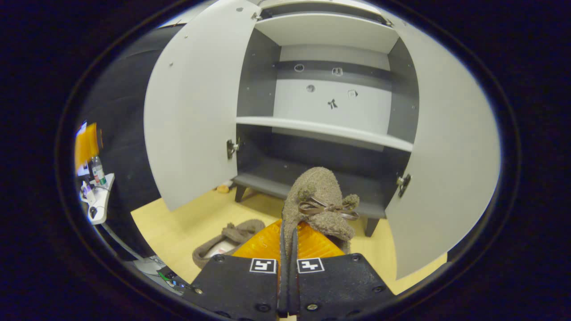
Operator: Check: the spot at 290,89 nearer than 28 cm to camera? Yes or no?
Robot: No.
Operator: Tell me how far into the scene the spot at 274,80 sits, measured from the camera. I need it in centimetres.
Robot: About 51.9 cm.
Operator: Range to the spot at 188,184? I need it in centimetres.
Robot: About 27.3 cm.
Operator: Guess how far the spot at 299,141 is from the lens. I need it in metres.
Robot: About 0.605 m.
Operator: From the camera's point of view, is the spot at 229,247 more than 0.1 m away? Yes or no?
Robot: Yes.
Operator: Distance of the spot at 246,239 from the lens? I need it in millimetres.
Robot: About 257 mm.
